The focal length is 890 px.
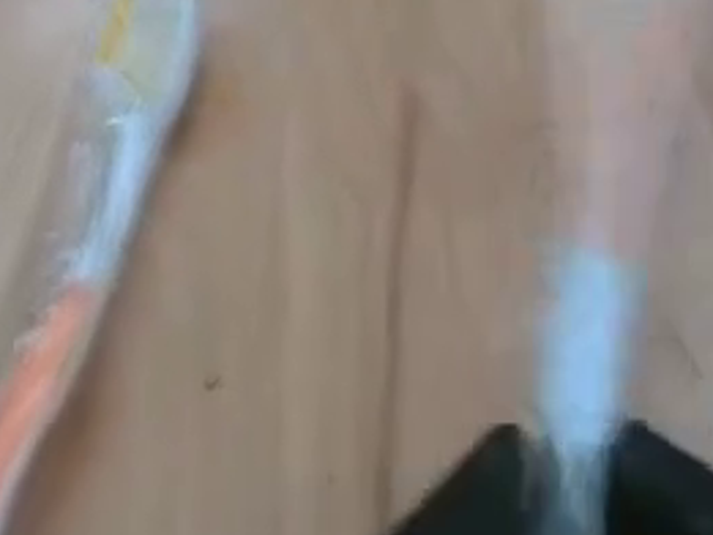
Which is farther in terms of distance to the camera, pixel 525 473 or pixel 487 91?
pixel 487 91

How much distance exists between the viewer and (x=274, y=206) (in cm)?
12.3

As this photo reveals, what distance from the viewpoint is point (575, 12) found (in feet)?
0.414

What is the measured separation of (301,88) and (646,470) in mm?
77

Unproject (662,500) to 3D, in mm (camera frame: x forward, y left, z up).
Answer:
(79, -29, -22)

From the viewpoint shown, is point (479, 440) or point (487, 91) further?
point (487, 91)

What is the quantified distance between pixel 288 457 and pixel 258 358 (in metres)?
0.014

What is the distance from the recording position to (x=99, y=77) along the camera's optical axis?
14.7cm

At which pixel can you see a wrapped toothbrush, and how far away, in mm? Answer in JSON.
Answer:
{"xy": [588, 331], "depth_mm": 98}

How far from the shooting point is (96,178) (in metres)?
0.134

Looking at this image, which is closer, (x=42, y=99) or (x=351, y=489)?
(x=351, y=489)

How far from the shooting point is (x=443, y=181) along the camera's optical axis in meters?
0.116

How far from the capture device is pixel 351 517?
96 millimetres

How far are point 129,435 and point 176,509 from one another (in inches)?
0.47

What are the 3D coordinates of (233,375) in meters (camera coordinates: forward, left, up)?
(0.111, 0.015, -0.013)

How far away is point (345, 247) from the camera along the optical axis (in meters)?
0.115

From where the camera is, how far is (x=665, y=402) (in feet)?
0.299
